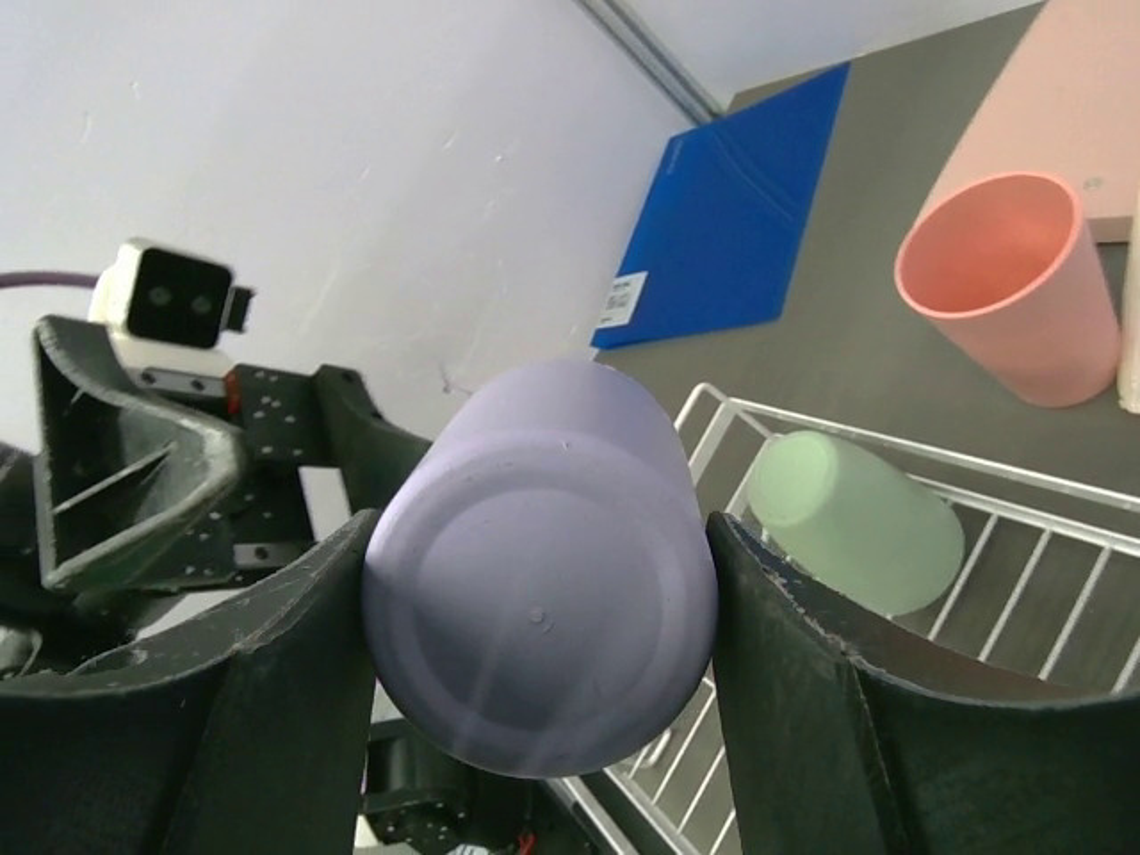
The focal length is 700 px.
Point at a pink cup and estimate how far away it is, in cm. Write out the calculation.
Position in the image: (1000, 266)
Endpoints: (938, 203), (1118, 356)
Size in pixels = √((1118 − 938)² + (356 − 203)²) = 236 px
True size ≈ 12.9 cm
Distance = focal length × true size ÷ size in pixels = 700 × 12.9 ÷ 236 = 38.3 cm
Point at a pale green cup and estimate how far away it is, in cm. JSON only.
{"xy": [848, 517], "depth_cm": 32.9}
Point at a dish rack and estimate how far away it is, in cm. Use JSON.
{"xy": [1039, 601], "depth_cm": 37.3}
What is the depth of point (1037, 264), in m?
0.386
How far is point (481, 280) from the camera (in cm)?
80.8
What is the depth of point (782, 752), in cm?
9.3
